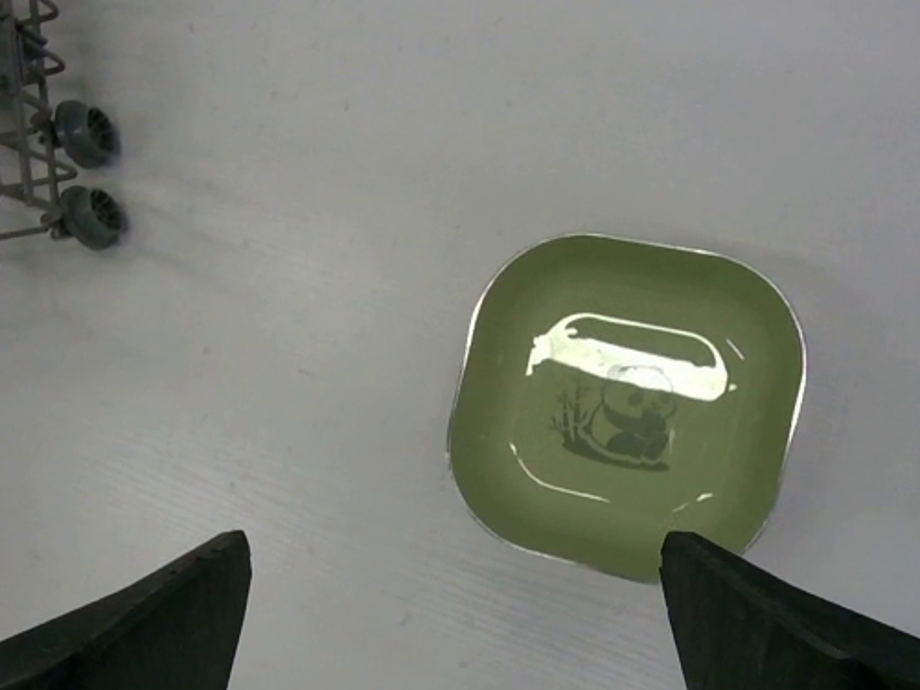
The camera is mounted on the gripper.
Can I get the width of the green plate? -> About 14.6 centimeters.
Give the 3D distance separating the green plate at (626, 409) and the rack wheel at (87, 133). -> About 32.4 centimeters.
